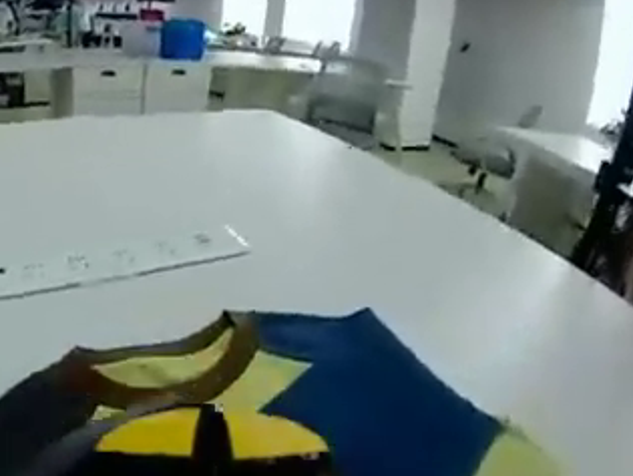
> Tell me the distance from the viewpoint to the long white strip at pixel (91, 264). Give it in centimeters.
33.9
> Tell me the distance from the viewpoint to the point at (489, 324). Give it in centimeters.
39.3
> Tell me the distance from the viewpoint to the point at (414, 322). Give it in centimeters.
37.1
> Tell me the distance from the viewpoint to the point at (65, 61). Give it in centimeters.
185.4
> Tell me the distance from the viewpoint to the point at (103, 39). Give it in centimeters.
487.4
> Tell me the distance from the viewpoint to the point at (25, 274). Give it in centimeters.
30.2
